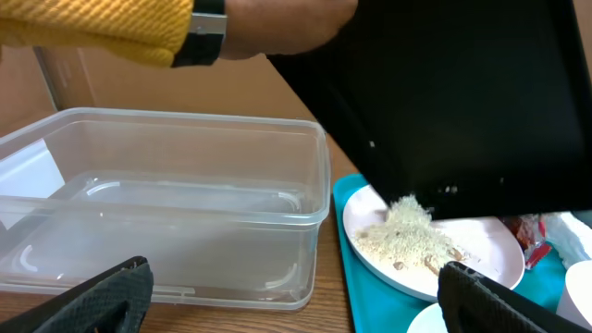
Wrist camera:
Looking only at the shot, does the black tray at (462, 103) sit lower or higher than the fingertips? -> In the shot, the black tray at (462, 103) appears higher than the fingertips.
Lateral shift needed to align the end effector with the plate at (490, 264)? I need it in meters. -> Estimate: 0.202 meters to the right.
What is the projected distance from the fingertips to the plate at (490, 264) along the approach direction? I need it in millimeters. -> Approx. 164 millimeters.
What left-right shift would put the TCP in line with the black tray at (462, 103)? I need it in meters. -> That's 0.121 meters to the right.
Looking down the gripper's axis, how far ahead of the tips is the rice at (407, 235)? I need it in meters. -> Around 0.202 meters to go.
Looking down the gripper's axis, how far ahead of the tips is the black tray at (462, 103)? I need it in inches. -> The black tray at (462, 103) is 5.7 inches ahead.
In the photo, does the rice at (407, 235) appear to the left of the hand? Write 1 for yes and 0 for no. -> 0
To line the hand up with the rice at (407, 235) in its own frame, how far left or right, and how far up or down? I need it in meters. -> Shift 0.126 meters to the right and 0.147 meters down.
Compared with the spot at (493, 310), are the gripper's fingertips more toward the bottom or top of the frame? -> The gripper's fingertips are nearer the top of the frame than the spot at (493, 310).
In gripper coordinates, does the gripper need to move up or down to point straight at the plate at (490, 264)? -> It's down in the gripper's frame.
